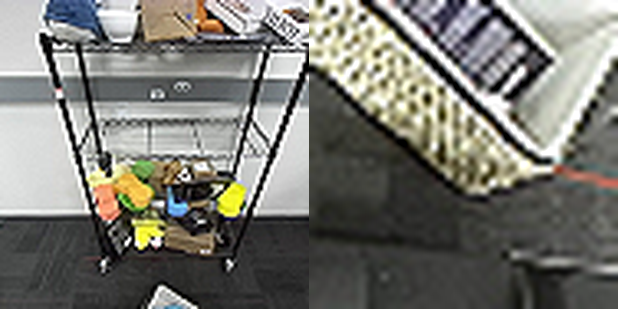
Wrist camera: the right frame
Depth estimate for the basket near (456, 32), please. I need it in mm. 783mm
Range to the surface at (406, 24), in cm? 67.4cm
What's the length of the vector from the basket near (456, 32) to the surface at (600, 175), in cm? 36.0cm
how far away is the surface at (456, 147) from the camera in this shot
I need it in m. 0.786m
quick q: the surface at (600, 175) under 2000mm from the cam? yes
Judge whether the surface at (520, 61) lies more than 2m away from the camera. no
